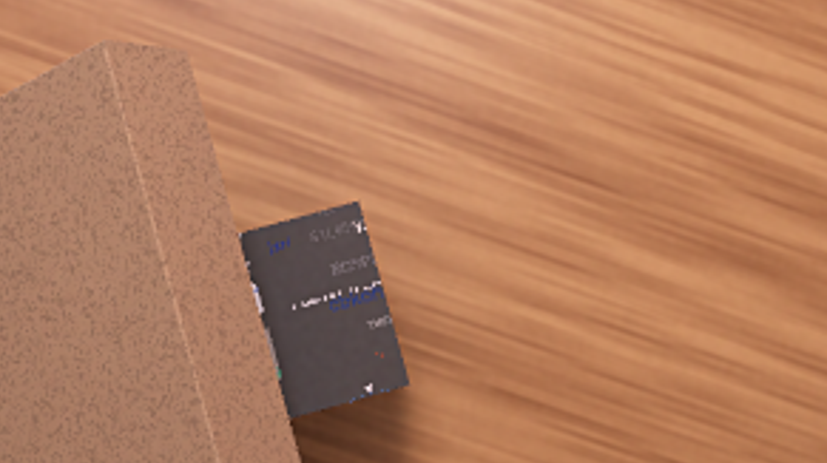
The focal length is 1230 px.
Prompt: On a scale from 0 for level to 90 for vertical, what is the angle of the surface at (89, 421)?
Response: Approx. 34 deg

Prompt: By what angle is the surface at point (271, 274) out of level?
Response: Approx. 0 deg

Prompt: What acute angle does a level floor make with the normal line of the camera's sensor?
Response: Approx. 82 deg

